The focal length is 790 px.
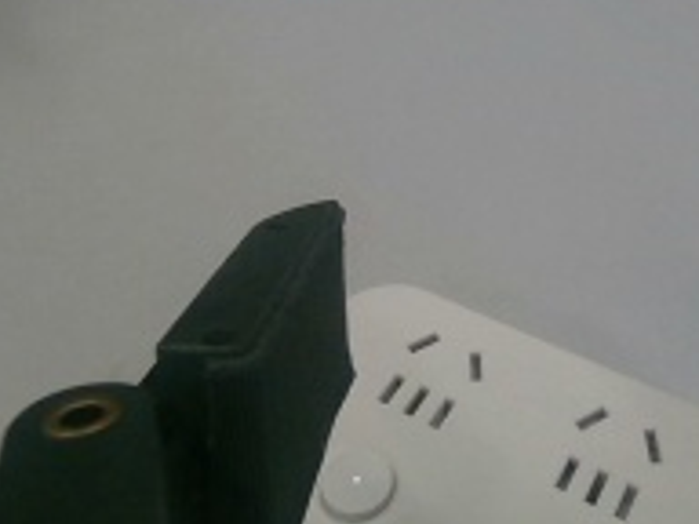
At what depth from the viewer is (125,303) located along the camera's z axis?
0.242 m

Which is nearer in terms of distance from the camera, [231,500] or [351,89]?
[231,500]

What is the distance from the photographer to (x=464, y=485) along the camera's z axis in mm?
159

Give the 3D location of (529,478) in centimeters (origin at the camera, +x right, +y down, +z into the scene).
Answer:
(3.6, 4.3, 15.8)

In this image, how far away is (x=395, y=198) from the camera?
0.264 metres

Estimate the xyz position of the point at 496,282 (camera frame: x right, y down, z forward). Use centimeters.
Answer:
(4.4, 0.6, 23.4)

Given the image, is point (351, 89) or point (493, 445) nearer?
point (493, 445)

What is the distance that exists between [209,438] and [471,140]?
22.5cm

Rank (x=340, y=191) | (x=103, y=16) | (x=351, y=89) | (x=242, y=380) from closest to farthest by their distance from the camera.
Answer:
(x=242, y=380) → (x=340, y=191) → (x=351, y=89) → (x=103, y=16)

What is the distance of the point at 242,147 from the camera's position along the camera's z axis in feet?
0.944

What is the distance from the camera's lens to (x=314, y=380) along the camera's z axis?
8.7 cm

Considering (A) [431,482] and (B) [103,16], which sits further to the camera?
(B) [103,16]

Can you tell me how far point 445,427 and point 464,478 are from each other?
0.040 ft

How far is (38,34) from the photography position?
13.78 inches

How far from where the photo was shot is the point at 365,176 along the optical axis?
27.1cm

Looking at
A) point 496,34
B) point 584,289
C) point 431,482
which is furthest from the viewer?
point 496,34

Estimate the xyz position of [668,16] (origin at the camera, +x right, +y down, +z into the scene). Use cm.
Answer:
(14.2, -11.0, 33.2)

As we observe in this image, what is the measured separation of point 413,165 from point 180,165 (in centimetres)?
8.0

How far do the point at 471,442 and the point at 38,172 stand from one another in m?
0.190

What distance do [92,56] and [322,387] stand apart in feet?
0.929

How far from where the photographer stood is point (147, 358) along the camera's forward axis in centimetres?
22.8

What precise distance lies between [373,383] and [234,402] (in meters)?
0.109

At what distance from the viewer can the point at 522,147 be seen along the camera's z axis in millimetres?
277
